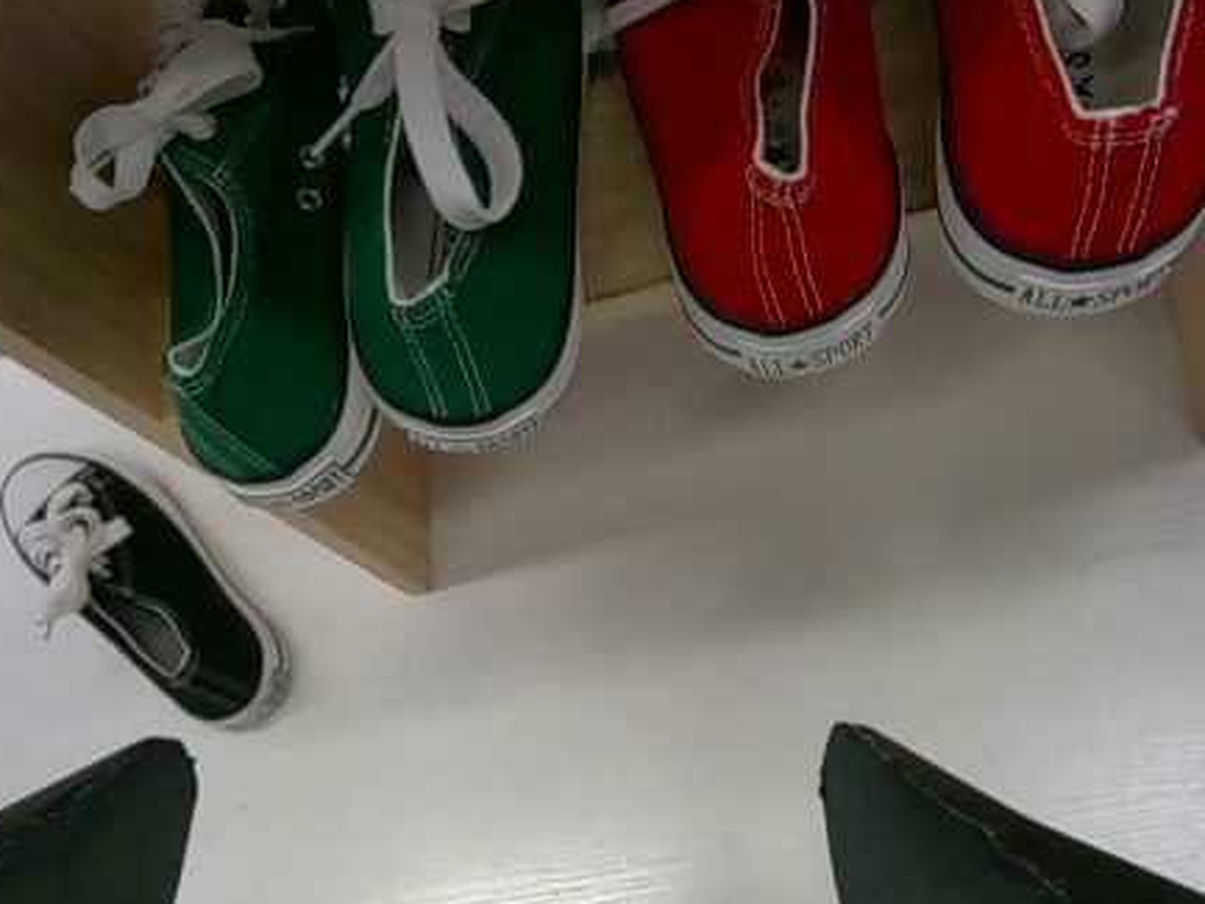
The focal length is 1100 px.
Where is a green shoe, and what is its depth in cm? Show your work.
Location: (460, 31)
Opposite edges: (346, 197), (574, 197)
Size in pixels = 574 - 346 = 228 px
Real size ≈ 6.4 cm
Depth = focal length * real size / size in pixels = 1100 * 6.4 / 228 = 30.9 cm
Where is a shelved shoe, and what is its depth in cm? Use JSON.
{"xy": [1083, 65], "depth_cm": 24.4}
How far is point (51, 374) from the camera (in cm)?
36.9
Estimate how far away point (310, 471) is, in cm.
34.3
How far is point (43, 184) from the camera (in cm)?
36.2
